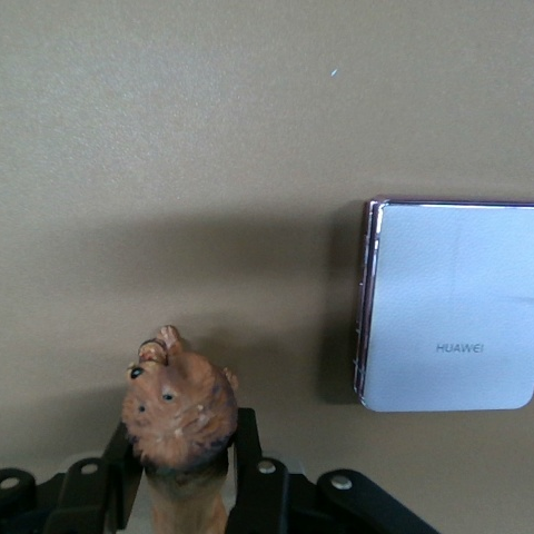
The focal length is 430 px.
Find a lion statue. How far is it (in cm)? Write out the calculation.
Pixel: (179, 414)
Edges: (125, 429), (235, 429)
Size in the image = 235 − 125 = 110 px
Physical size ≈ 3.3 cm
Depth = focal length × physical size ÷ size in the image = 430 × 3.3 ÷ 110 = 12.9 cm
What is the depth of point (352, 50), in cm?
16.0
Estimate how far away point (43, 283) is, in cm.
17.7
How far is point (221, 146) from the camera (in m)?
0.167
